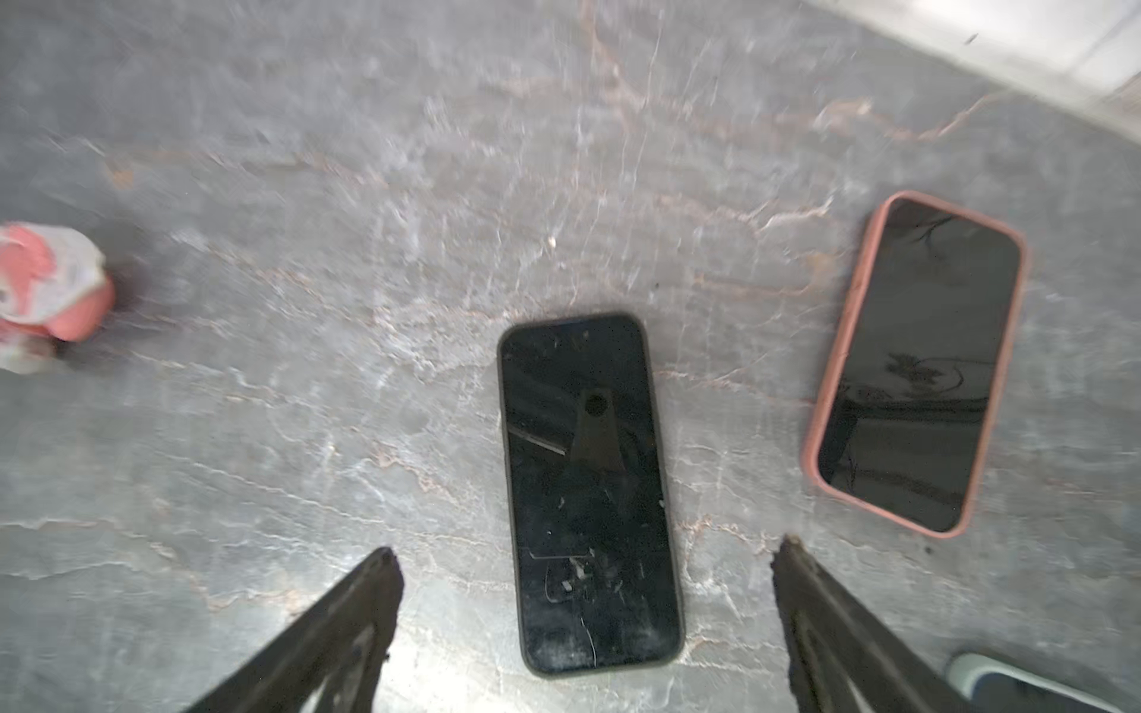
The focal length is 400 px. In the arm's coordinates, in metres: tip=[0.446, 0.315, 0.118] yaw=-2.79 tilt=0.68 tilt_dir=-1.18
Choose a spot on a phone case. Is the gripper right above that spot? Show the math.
Phone case: pixel (857, 290)
Going straight down, the gripper lands at: (587, 502)
Error right in the image ≈ 0.136 m
Error up in the image ≈ 0.095 m
Image right, in the arm's axes = (cos(yaw), sin(yaw)) = (cos(-2.79), sin(-2.79)) = (-0.939, -0.344)
Image up, in the arm's axes = (-sin(yaw), cos(yaw)) = (0.344, -0.939)
Move = error right · image right + error up · image up = 0.136 · (-0.939, -0.344) + 0.095 · (0.344, -0.939) = (-0.095, -0.136) m
Target = tip + move = (0.446, 0.315) + (-0.095, -0.136) = (0.351, 0.179) m
Length of the move = √((-0.095)² + (-0.136)²) = 0.166 m
Lined up (within 0.02 m)? 0.166 ≥ 0.02, so no
